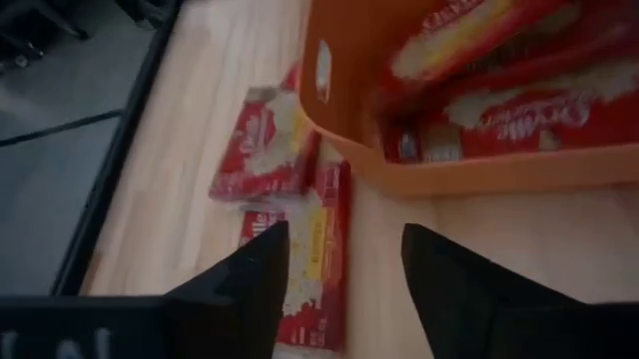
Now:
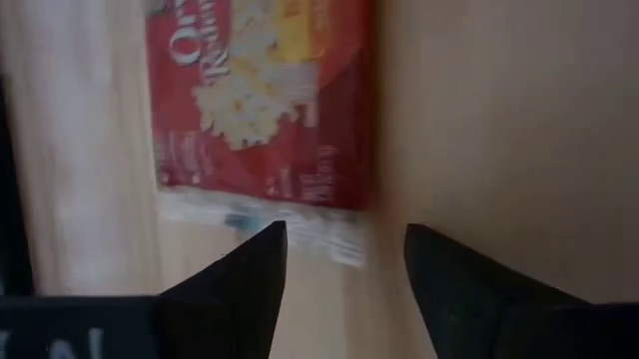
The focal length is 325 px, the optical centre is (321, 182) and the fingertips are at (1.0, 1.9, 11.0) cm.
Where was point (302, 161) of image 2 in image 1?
[311, 324]
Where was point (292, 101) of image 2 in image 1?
[309, 296]
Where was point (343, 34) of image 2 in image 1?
[337, 273]
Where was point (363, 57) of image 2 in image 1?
[341, 282]
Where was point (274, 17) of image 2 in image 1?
[307, 261]
